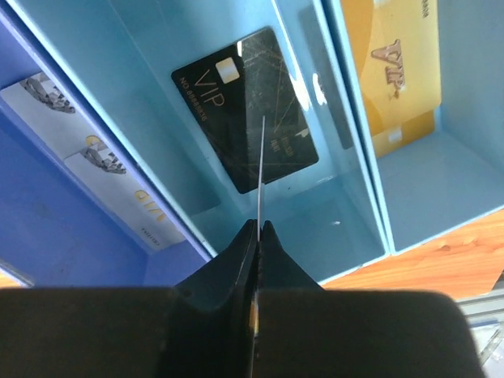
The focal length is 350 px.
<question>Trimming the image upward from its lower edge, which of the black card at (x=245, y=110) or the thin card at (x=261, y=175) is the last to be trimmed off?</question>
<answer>the black card</answer>
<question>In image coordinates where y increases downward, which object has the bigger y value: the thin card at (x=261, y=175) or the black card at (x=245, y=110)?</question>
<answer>the thin card</answer>
